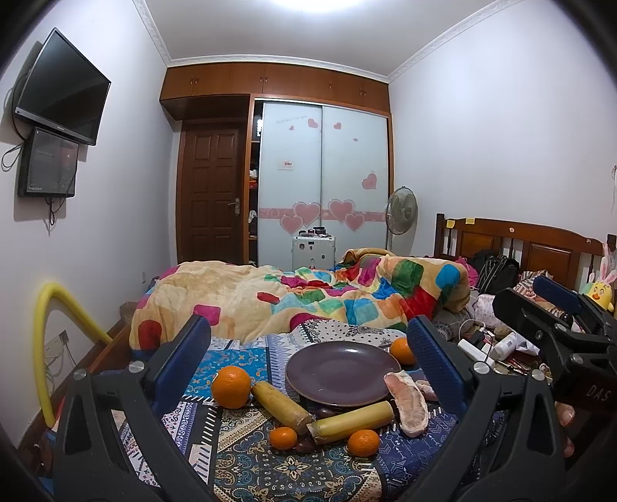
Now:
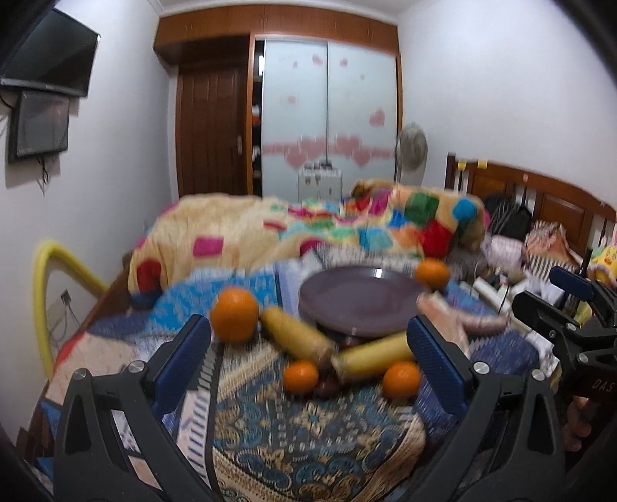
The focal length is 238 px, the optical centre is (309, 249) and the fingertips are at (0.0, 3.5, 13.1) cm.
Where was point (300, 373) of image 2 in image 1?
[283, 435]
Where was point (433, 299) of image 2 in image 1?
[401, 373]
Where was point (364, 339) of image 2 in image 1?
[336, 410]
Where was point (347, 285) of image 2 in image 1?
[327, 363]
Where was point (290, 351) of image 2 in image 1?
[276, 418]
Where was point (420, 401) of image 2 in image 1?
[379, 458]
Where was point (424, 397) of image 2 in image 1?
[383, 455]
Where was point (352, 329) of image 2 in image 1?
[328, 402]
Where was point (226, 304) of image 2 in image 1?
[224, 379]
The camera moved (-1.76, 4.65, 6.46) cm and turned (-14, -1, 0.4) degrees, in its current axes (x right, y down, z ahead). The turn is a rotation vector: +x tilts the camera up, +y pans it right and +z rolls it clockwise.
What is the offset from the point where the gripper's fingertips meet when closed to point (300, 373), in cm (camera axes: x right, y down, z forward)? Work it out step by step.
Match in image 1: (283, 435)
Lens distortion: too large to triangulate
Estimated depth: about 19.2 cm
Right of the camera: about -0.8 cm
Down from the camera: about 11.2 cm
From the fingertips = (right, down, depth) - fingertips = (-0.8, 11.2, 19.2) - (0.0, 3.5, 13.1) = (-0.8, 7.7, 6.1) cm
Between the fingers? no
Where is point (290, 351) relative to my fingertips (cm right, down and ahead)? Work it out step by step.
Match in image 1: (276, 418)
Lens distortion: too large to triangulate
Estimated depth: about 23.3 cm
Right of the camera: about -2.0 cm
Down from the camera: about 10.8 cm
From the fingertips = (right, down, depth) - fingertips = (-2.0, 10.8, 23.3) - (0.0, 3.5, 13.1) = (-2.0, 7.3, 10.2) cm
Between the fingers? no
